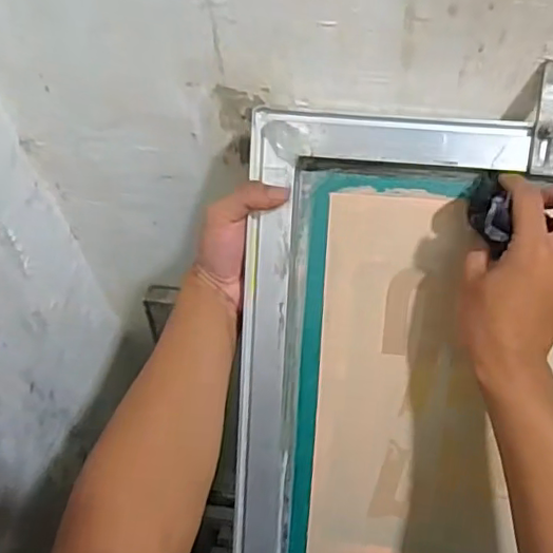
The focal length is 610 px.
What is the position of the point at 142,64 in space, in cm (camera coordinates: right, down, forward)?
(-10.2, -16.6, 52.6)

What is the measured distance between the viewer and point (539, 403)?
37.4cm

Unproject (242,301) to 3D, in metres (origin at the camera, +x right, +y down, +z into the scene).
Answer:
(-0.024, 0.023, 0.497)

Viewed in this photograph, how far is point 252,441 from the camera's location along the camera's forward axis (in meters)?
0.500

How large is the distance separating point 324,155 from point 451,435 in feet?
0.823

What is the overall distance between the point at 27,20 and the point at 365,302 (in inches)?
13.47

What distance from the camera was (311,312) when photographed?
0.505 m

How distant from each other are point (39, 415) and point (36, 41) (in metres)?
0.370

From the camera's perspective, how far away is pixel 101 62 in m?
0.535

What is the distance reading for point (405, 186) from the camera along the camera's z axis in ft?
1.579

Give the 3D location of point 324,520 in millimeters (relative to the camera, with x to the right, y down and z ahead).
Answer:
(45, 220, 521)

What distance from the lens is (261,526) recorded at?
515 mm

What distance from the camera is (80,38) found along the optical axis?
0.523m

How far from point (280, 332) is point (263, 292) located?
0.114 feet

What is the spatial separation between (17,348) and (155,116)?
0.873ft

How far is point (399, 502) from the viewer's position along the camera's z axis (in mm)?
505

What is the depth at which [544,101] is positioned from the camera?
0.431 m

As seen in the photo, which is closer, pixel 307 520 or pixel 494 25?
pixel 494 25

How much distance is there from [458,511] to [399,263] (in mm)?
219

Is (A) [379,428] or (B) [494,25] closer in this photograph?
(B) [494,25]
